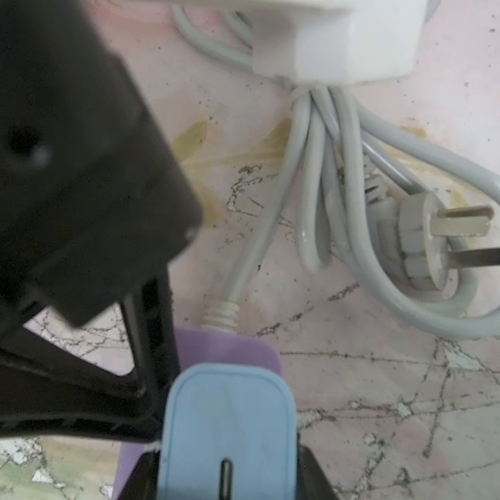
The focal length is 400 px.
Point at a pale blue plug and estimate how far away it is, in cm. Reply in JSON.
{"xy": [224, 468], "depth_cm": 8.2}
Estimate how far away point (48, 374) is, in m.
0.088
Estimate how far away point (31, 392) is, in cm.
8.2
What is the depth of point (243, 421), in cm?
8.4
